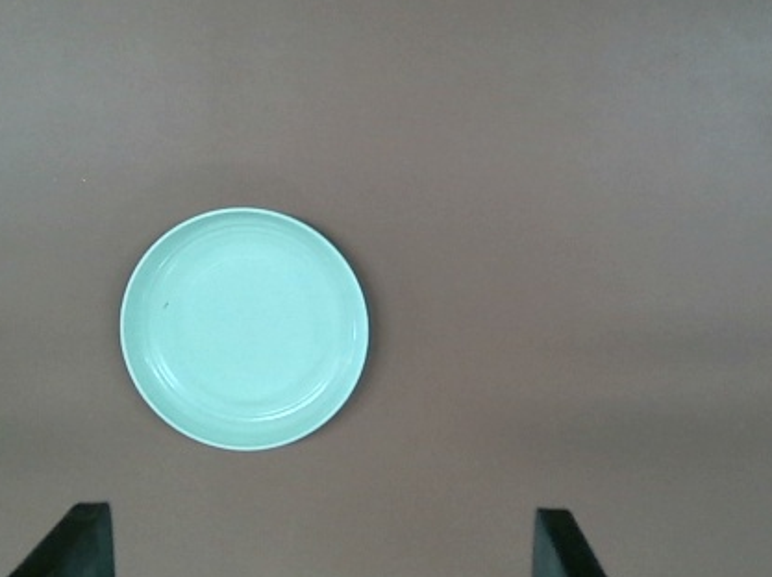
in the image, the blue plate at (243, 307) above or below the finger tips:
above
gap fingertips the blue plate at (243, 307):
44.0 cm
